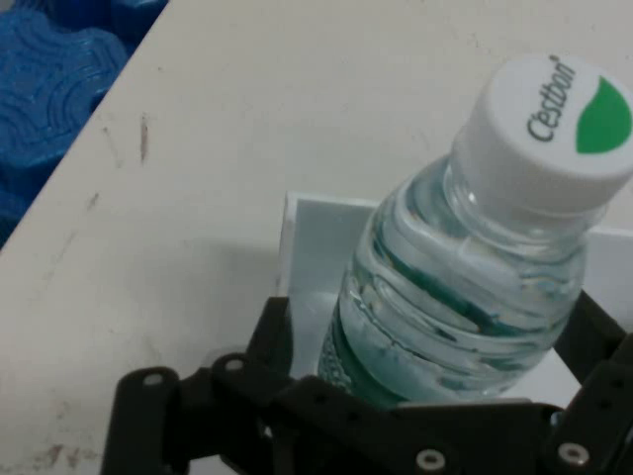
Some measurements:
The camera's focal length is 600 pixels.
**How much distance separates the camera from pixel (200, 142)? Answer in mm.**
333 millimetres

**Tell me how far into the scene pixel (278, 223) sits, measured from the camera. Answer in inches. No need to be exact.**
12 inches

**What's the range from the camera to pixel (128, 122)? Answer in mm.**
334 millimetres

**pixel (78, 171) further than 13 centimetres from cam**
yes

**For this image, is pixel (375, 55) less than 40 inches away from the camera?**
yes

